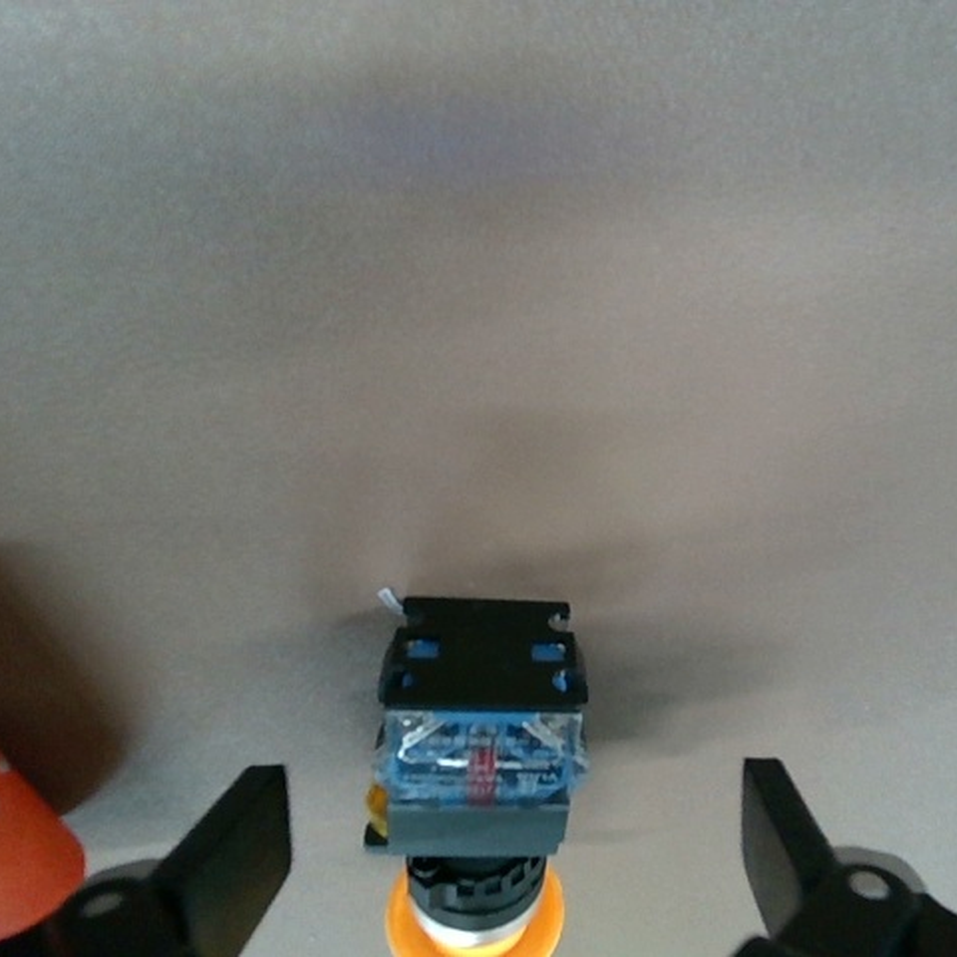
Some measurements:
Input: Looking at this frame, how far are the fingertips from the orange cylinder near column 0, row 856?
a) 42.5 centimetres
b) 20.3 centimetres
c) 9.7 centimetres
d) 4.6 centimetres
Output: c
